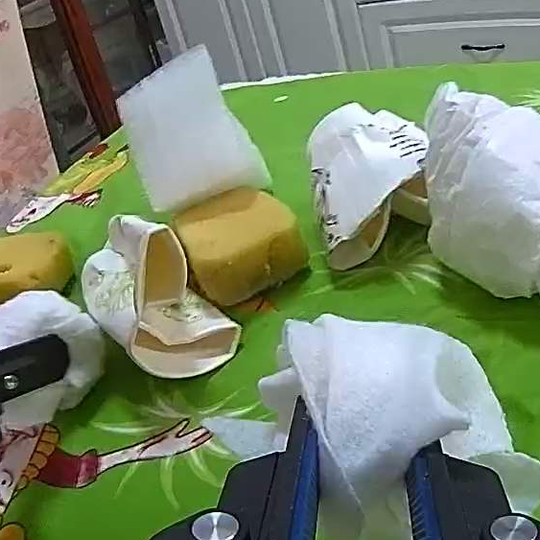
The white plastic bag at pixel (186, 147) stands 3.7 inches high.
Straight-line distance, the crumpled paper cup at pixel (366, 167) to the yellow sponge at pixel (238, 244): 2.5 inches.
